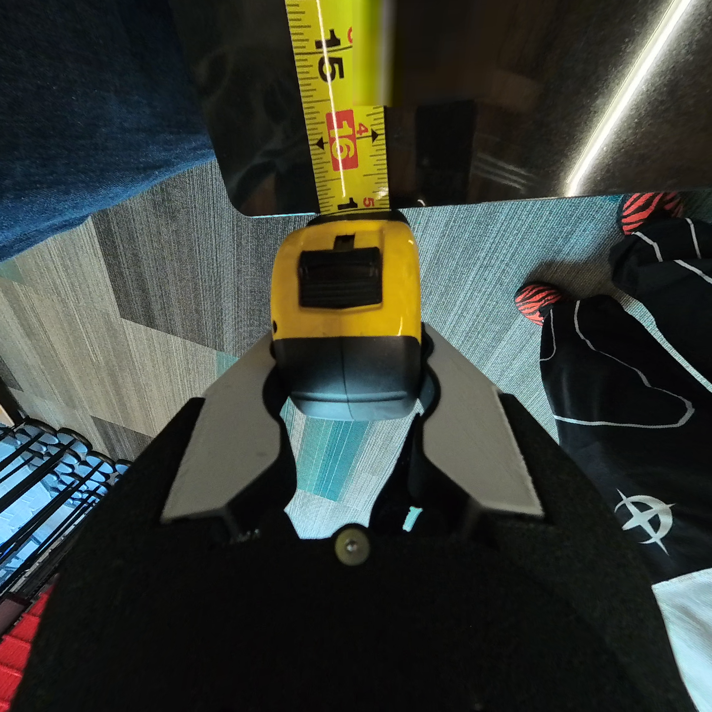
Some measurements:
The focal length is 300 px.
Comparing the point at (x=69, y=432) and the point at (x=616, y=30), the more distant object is the point at (x=69, y=432).
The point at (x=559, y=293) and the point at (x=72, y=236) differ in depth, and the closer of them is the point at (x=559, y=293).
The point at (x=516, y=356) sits 101.6 centimeters from the camera.
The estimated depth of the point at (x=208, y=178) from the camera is 90.2 centimeters.
